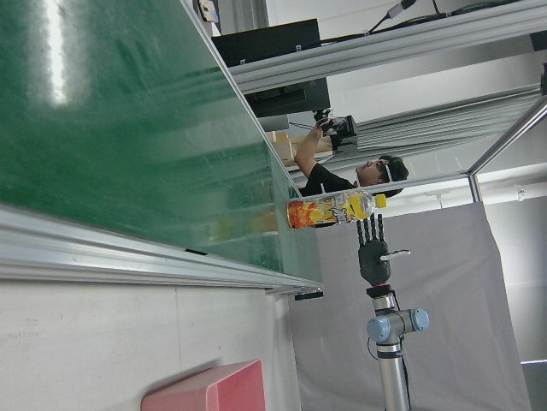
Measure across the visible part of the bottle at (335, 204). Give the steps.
True size ≈ 7.7 cm
Edges: (334, 192), (339, 223)
Size in pixels = √((339 - 334)² + (223 - 192)²) = 31 px
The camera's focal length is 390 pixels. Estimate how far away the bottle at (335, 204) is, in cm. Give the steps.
Distance = focal length · true size / size in pixels = 390 · 7.7 / 31 = 96.9 cm
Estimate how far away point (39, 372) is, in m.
0.400
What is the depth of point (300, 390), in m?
1.749
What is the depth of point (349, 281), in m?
1.792
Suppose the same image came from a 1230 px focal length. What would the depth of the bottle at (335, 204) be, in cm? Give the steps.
Distance = focal length · true size / size in pixels = 1230 · 7.7 / 31 = 305.5 cm
